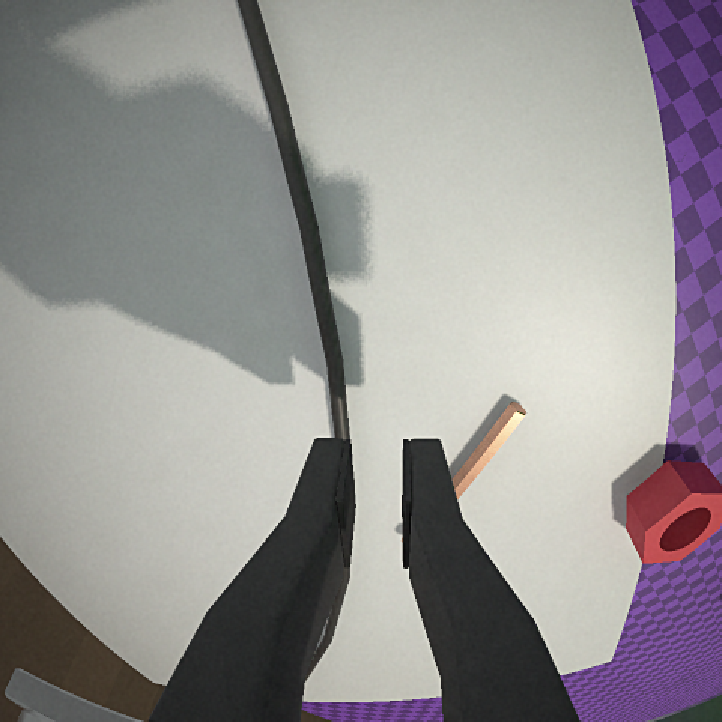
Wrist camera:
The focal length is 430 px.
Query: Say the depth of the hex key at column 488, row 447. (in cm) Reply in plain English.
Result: The camera's distance to the hex key at column 488, row 447 comes out to 13.0 centimetres.
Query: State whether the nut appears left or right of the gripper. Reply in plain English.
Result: Horizontally, the nut is offset from the gripper to the right.
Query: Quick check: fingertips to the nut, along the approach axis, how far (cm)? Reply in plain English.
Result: Along the gripper's pointing direction, the nut lies ahead of the fingertips by 1.5 centimetres.
